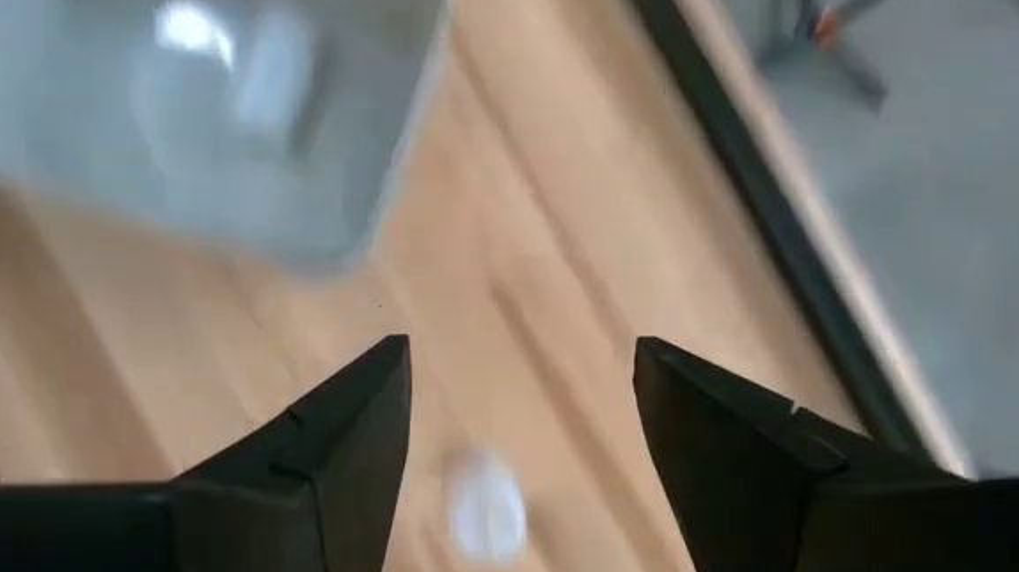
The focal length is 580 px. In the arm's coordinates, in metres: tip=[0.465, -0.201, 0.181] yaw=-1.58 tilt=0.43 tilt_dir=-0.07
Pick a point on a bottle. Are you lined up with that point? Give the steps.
Bottle: at (485, 507)
Spot straight below the gripper: (486, 319)
Error right in the picture: about 0.000 m
Error up in the picture: about -0.098 m
Picture right, in the arm's axes = (cos(yaw), sin(yaw)) = (cos(-1.58), sin(-1.58)) = (-0.009, -1.000)
Picture up, in the arm's axes = (-sin(yaw), cos(yaw)) = (1.000, -0.009)
Move = error right * picture right + error up * picture up = 0.000 * (-0.009, -1.000) + (-0.098) * (1.000, -0.009) = (-0.098, 0.001) m
Target = tip + move = (0.465, -0.201) + (-0.098, 0.001) = (0.367, -0.200) m
Length of the move = sqrt((-0.098)^2 + 0.001^2) = 0.098 m
Lined up (within 0.02 m)? 0.098 >= 0.02, so no
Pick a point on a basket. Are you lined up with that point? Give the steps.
Basket: at (165, 98)
Spot straight below the gripper: (486, 319)
Error right in the picture: about -0.162 m
Error up in the picture: about 0.110 m
Picture right, in the arm's axes = (cos(yaw), sin(yaw)) = (cos(-1.58), sin(-1.58)) = (-0.009, -1.000)
Picture up, in the arm's axes = (-sin(yaw), cos(yaw)) = (1.000, -0.009)
Move = error right * picture right + error up * picture up = -0.162 * (-0.009, -1.000) + 0.110 * (1.000, -0.009) = (0.111, 0.161) m
Target = tip + move = (0.465, -0.201) + (0.111, 0.161) = (0.576, -0.040) m
Length of the move = sqrt(0.111^2 + 0.161^2) = 0.196 m
Lined up (within 0.02 m)? 0.196 >= 0.02, so no
